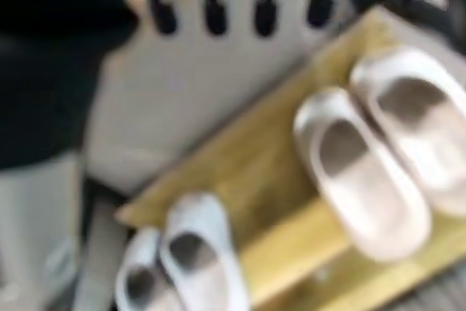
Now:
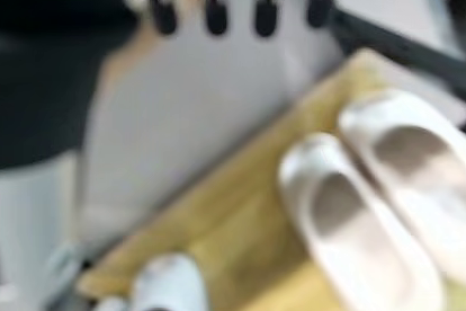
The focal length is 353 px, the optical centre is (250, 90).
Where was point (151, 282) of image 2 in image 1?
[182, 213]
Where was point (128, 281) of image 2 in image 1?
[162, 213]
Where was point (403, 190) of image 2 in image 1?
[403, 135]
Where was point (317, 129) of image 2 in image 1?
[330, 82]
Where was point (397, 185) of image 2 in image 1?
[398, 130]
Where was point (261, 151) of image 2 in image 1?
[279, 104]
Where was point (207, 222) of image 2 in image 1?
[230, 166]
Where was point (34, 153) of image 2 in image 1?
on the gripper
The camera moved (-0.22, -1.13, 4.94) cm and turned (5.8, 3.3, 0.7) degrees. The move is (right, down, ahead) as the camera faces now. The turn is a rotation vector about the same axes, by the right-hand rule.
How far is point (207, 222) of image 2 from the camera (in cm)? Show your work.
Match in image 1: (230, 166)
Lens distortion: small
Corrected for the turn = (230, 166) rotated by (-5.8, -3.3, -0.7) degrees = (210, 205)
Disparity in y = 205 - 222 = -17 px
Pixels from centre = 205 - 90 = 115 px
Depth = (focal length * move down - pixels from centre * move ahead) / disparity = (353 * (-1.13) - 115 * 4.94) / (-17) = (-398.89 - 568.1) / (-17) = -966.99 / (-17) = 56.9 cm
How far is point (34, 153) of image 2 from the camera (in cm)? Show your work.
Match in image 1: it moves with the camera, so can't triangulate
Depth by eye: about 10.9 cm
